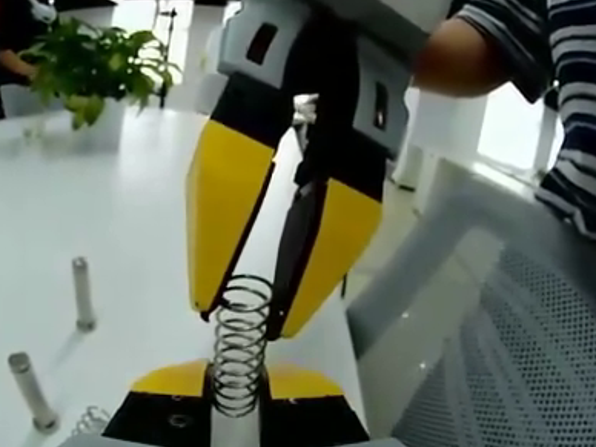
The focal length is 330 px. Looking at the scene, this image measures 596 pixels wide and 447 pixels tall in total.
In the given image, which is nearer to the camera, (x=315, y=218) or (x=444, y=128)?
(x=315, y=218)

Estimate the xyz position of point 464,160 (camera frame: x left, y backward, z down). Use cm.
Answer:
(-217.0, -374.3, -76.6)

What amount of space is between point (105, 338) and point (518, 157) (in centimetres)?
399.6

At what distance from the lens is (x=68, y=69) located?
20.72 inches

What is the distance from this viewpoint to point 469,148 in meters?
3.684

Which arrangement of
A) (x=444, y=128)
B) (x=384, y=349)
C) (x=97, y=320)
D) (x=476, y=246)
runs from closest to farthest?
(x=97, y=320)
(x=476, y=246)
(x=384, y=349)
(x=444, y=128)

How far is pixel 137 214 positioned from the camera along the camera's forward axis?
390 millimetres

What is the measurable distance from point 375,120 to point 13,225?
0.398m

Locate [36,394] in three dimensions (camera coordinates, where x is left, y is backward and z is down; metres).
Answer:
(0.120, -0.102, 0.086)

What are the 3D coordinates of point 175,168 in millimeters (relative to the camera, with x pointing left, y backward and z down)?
(248, -625, -113)

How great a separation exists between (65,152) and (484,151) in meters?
4.150

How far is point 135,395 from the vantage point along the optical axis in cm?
7.3

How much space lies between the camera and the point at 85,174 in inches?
19.02

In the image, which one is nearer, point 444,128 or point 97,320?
point 97,320

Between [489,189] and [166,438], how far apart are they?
27.2 centimetres

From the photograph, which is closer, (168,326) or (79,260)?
(79,260)

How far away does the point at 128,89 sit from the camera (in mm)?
623

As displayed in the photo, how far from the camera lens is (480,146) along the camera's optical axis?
3559 mm

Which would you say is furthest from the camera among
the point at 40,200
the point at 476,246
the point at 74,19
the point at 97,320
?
the point at 74,19

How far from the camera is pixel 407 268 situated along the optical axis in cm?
28.1

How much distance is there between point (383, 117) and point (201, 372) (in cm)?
11.3

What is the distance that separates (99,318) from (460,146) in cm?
441.0

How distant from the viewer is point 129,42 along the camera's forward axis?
57.6 centimetres
